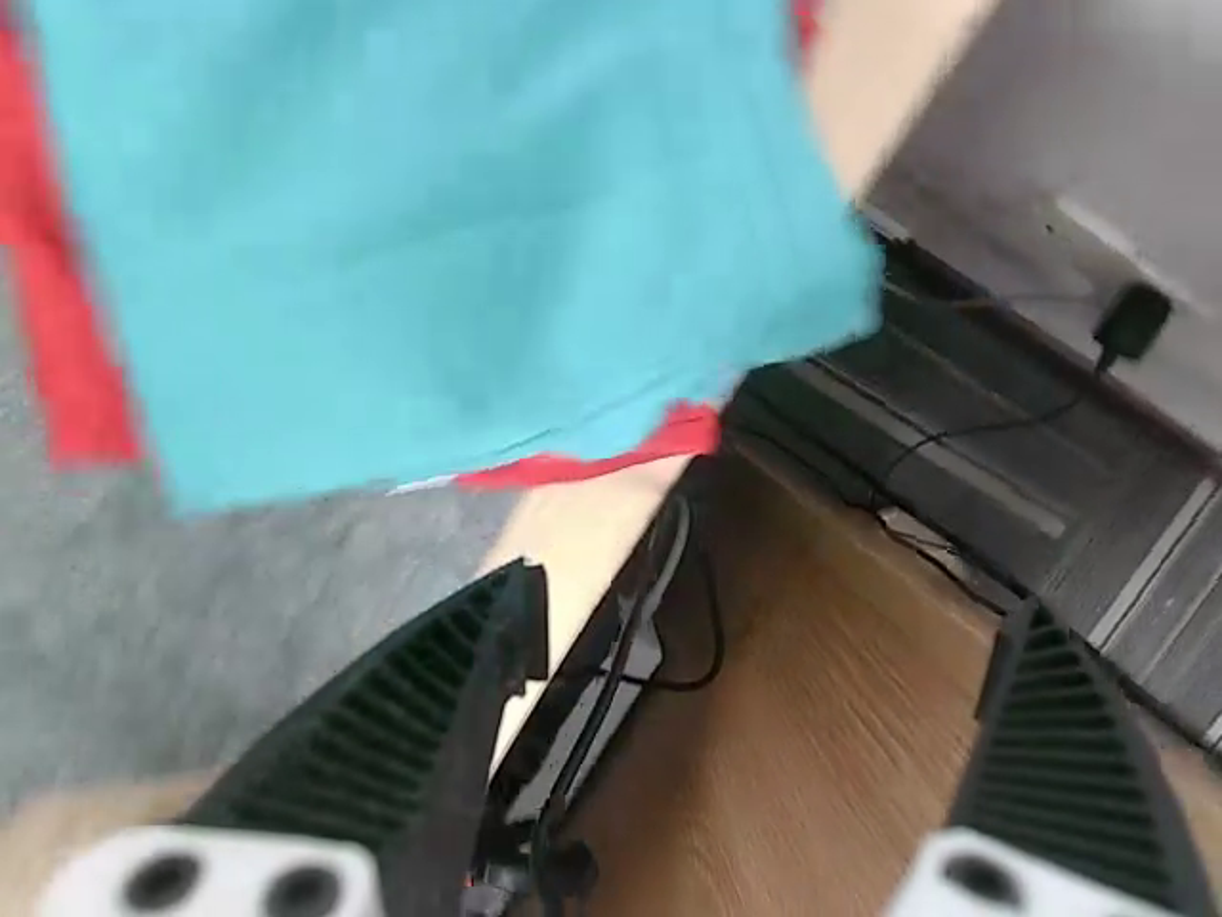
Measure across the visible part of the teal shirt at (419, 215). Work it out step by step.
Actual size ≈ 18.9 cm
Endpoints: (91, 258), (826, 164)
Apparent size = √((826 − 91)² + (258 − 164)²) = 741 px
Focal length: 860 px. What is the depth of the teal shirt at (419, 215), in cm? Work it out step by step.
Distance from the camera = focal length × actual size / apparent size = 860 × 18.9 / 741 = 21.9 cm
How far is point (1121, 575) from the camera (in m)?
1.33
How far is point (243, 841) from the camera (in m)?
0.08
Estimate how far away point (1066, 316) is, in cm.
108.6
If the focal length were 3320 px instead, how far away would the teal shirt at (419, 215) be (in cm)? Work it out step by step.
Distance from the camera = focal length × actual size / apparent size = 3320 × 18.9 / 741 = 84.7 cm
